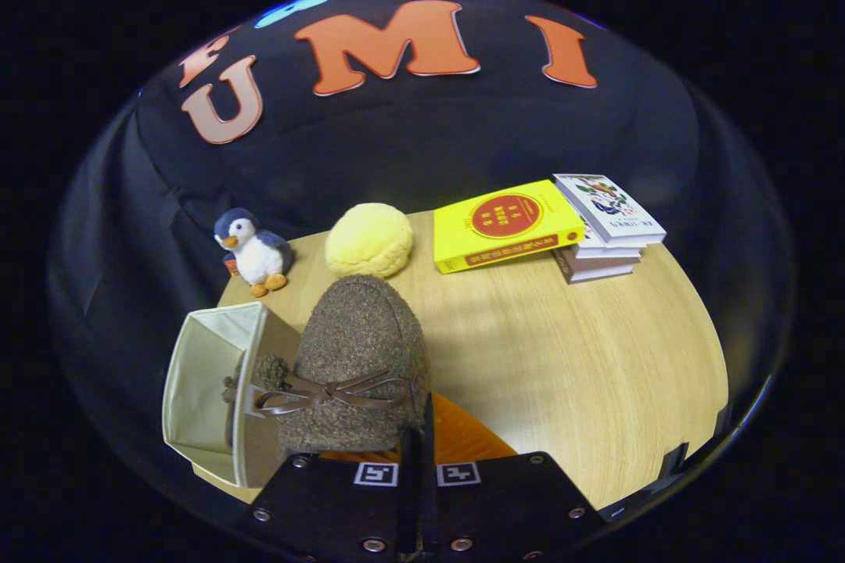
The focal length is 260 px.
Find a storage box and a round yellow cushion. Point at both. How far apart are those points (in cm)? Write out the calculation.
Storage box: at (233, 333), depth ≈ 32.8 cm
Round yellow cushion: at (368, 241), depth ≈ 40.4 cm
Offset across the image ≈ 27.6 cm
Depth offset = 40.4 − 32.8 = 7.6 cm
Straight-line distance = √(offset across the image² + depth offset²) = √(27.6² + 7.6²) = 28.6 cm
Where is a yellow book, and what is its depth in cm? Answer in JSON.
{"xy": [515, 221], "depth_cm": 41.2}
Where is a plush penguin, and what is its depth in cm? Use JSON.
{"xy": [264, 255], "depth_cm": 47.2}
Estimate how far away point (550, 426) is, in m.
0.255
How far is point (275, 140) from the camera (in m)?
0.459
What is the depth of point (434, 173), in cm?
54.7
